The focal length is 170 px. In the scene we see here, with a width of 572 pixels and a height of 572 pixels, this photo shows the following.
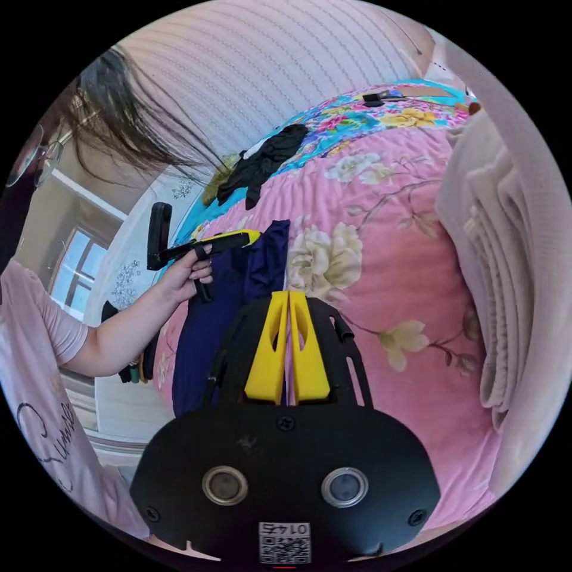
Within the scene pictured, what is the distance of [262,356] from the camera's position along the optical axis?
0.07 meters

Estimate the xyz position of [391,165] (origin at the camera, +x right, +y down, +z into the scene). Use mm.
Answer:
(212, -257, 242)

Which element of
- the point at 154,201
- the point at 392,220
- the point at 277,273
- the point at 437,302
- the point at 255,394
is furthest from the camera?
the point at 154,201

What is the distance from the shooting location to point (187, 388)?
382 millimetres

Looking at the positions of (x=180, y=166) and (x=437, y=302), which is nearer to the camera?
(x=437, y=302)

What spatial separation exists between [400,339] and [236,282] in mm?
375

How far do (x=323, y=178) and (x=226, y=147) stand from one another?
5.623 ft

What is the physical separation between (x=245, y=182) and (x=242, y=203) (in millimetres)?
198

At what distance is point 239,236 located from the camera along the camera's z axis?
0.922 feet

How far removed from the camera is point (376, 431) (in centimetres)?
3.9

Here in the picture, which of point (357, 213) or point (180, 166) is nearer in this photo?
point (357, 213)

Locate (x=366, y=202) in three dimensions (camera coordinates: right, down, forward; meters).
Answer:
(0.144, -0.164, 0.259)

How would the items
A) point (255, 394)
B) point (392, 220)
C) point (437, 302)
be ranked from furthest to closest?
point (392, 220) > point (437, 302) > point (255, 394)

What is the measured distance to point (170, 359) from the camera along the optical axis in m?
0.52

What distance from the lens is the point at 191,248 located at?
25.7 centimetres

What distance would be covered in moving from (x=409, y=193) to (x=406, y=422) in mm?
333

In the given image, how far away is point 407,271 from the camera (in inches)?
7.47

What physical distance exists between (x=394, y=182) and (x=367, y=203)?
73mm

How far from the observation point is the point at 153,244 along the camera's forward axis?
233mm

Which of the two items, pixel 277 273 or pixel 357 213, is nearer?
pixel 357 213

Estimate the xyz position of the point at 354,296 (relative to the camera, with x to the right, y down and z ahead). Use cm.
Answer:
(9.4, 0.5, 22.6)

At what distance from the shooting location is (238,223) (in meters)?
0.55

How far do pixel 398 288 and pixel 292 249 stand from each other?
21.8 centimetres
